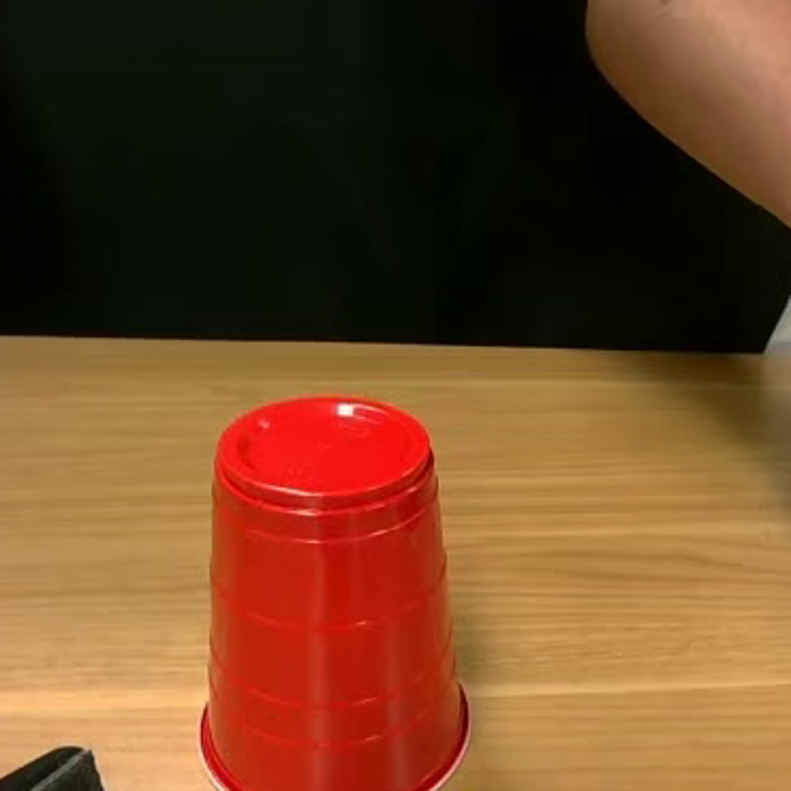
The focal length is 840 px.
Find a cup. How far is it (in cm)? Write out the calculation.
Location: (336, 715)
Edges: (212, 613), (447, 613)
Size in the image = 447 - 212 = 235 px
Real size ~ 6.9 cm
Distance = focal length * real size / size in the image = 840 * 6.9 / 235 = 24.7 cm
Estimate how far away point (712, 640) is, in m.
0.354
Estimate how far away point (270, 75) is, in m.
0.545
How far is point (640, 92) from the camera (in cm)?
43.5
